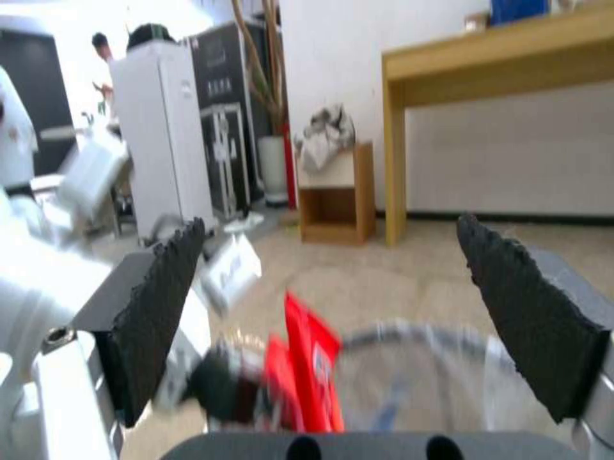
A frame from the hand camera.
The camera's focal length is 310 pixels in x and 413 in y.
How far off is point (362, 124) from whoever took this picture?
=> 2.08 m
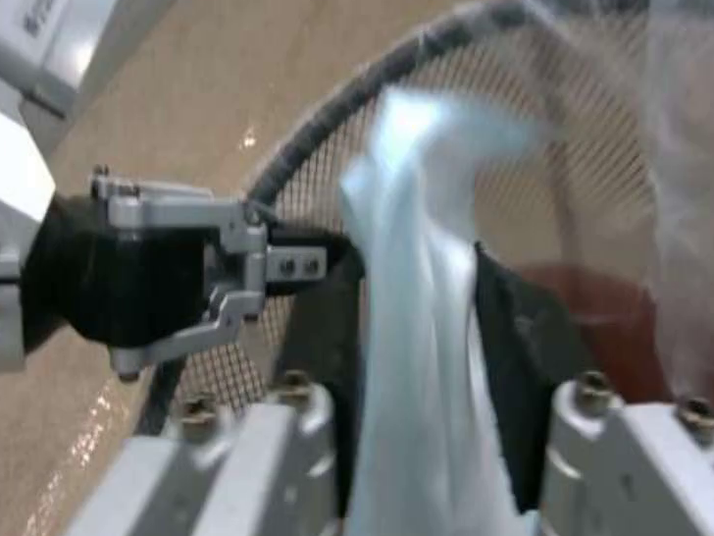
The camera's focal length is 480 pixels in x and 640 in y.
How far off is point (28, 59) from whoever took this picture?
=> 0.15 m
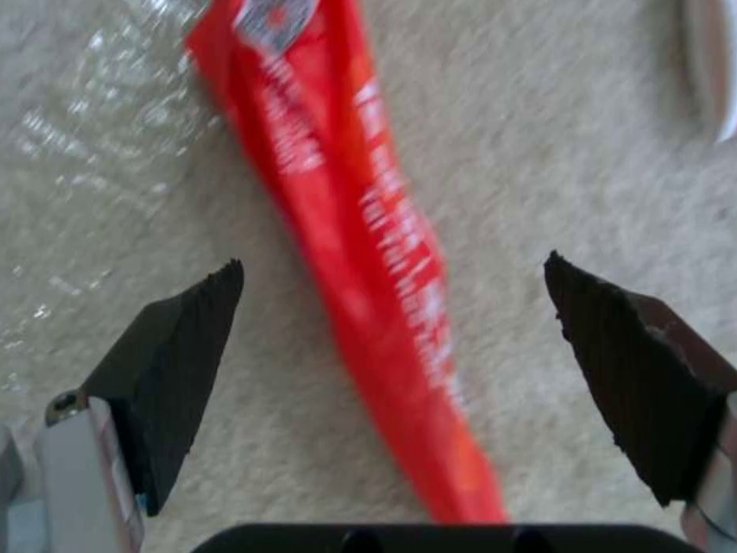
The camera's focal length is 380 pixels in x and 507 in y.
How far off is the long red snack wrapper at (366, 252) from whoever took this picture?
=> 0.12 m
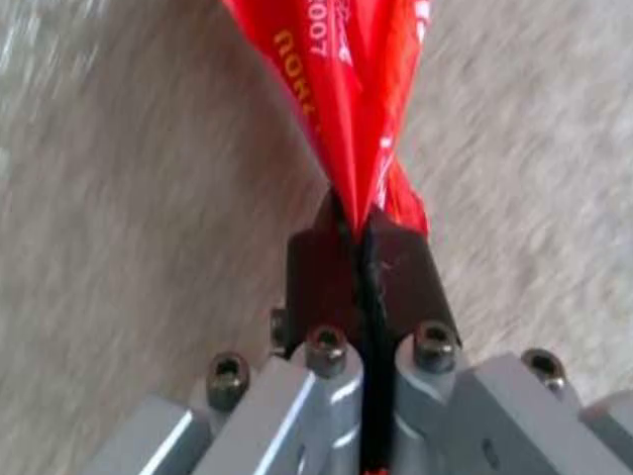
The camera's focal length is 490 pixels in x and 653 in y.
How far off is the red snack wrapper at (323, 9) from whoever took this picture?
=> 0.11 m
